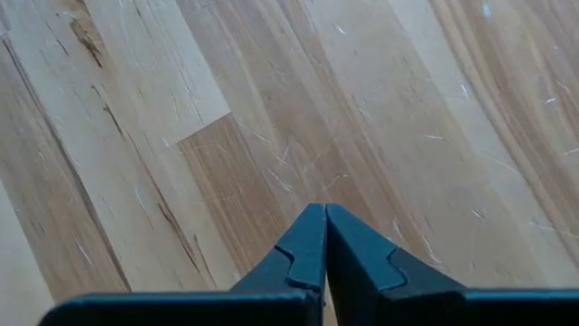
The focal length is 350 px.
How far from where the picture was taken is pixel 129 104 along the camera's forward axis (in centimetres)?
17.7

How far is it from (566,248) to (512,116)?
0.058 m

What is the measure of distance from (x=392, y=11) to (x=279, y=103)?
0.212ft

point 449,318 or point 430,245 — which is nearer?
point 449,318

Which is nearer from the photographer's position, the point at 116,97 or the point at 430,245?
the point at 430,245

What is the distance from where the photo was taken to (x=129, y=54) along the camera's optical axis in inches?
6.97

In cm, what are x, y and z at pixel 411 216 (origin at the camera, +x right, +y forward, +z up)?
(5.3, 15.2, -2.3)

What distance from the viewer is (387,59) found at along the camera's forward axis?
6.06 inches

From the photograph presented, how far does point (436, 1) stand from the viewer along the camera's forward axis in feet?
0.493

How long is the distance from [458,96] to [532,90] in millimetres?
29

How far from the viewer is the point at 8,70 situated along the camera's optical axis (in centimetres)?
19.0

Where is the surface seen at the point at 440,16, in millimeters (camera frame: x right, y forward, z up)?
(66, 150, 63)

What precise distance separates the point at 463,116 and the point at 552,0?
0.060m

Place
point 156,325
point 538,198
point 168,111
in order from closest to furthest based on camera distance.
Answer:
point 156,325, point 538,198, point 168,111

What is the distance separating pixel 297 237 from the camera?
0.080m

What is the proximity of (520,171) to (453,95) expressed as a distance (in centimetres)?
4.2

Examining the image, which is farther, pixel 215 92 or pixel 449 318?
pixel 215 92

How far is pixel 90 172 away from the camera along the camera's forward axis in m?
0.181

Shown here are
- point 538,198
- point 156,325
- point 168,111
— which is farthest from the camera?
point 168,111

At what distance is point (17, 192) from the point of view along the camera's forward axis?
0.189 metres

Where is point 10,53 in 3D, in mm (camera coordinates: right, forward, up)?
(-150, 190, 59)

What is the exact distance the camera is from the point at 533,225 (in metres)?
0.143

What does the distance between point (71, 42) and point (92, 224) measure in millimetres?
95
